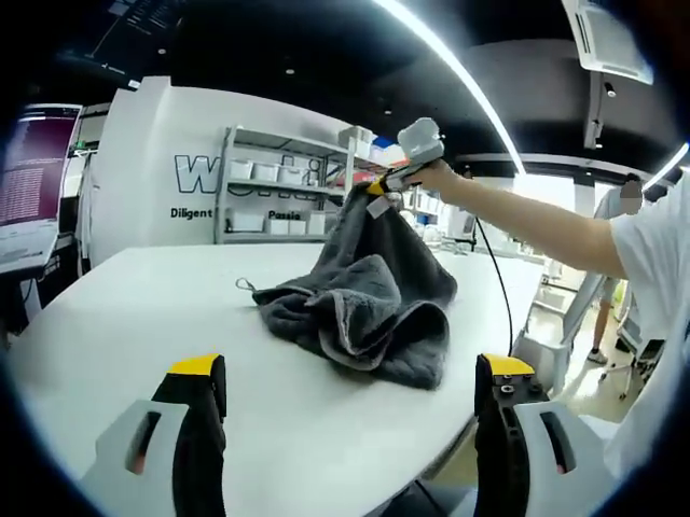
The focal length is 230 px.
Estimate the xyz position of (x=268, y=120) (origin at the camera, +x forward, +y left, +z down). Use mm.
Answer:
(2565, 1089, -1883)

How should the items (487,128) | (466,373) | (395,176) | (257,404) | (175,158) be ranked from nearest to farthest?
(257,404) < (466,373) < (395,176) < (175,158) < (487,128)

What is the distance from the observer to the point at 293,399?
0.559 feet

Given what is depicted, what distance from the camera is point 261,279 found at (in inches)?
20.99

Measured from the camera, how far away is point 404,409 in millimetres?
165

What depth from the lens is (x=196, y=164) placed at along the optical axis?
210.7 cm

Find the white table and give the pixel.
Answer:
(130,303)

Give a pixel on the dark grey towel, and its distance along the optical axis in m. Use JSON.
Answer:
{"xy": [361, 307], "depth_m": 0.238}

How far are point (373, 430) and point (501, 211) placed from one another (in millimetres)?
323

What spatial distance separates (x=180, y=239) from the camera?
2161 millimetres

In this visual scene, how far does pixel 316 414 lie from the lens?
0.510ft

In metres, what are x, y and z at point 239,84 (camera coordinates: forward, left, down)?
(2.020, 1.383, -2.205)

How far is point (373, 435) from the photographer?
0.445ft

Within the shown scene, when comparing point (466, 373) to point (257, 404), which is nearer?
point (257, 404)

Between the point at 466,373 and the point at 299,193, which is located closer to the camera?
the point at 466,373

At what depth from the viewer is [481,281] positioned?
0.696 m

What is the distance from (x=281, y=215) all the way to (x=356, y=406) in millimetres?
3061

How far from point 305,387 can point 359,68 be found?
3039mm

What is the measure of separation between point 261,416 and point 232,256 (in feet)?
2.411
